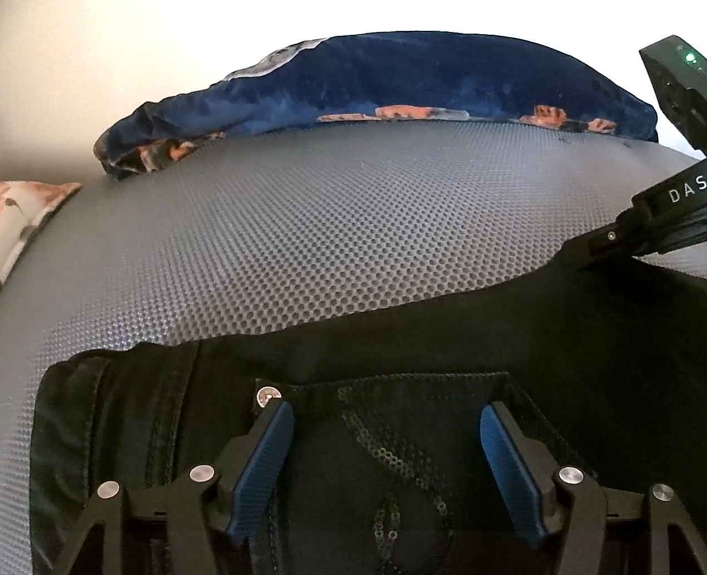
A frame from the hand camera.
Query: Find the depth of the sequined pocket @ (406, 440). (Unit: millimeters) Roughly is fine.
Result: About 110 millimeters.
Query: Tell me if the black denim pants @ (496, 361) is nearer to the camera than 50 millimeters.
Result: No.
Query: How far from the camera would you say pixel (113, 462) is, in millimeters? Roughly is fine.
Result: About 97 millimeters.
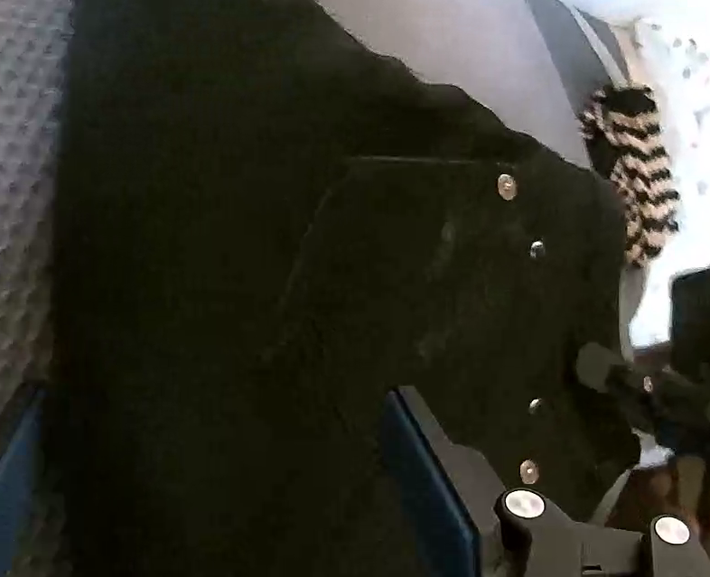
Query: Find the depth of pixel (679, 116). (Unit: millimeters) Roughly is fine.
Result: About 967 millimeters.
Query: Tell me if pixel (403, 190) is nearer to the camera than 310 millimeters.
Result: Yes.
Query: How far from the camera would you say pixel (639, 265) is, in millimeters? Roughly is fine.
Result: About 779 millimeters.
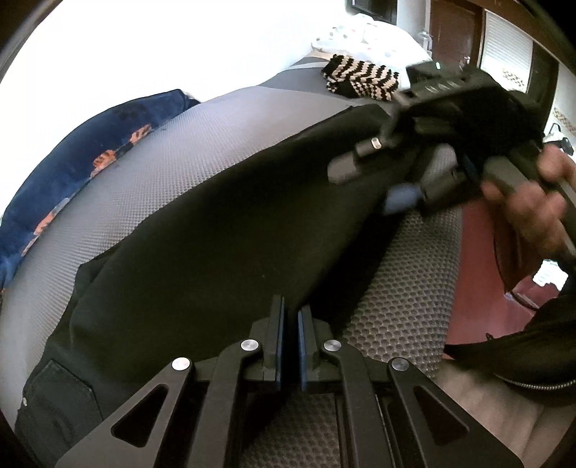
Query: Find the depth of the black pants @ (223, 230). (Unit: millimeters) Roughly is fine.
Result: About 172 millimeters.
Query: Tell me if pixel (131, 296) is nearer to the camera than 93 millimeters.
Result: No.
Query: How far from the camera would you say pixel (138, 99) is, in millimeters? Roughly is fine.
Result: About 345 millimeters.
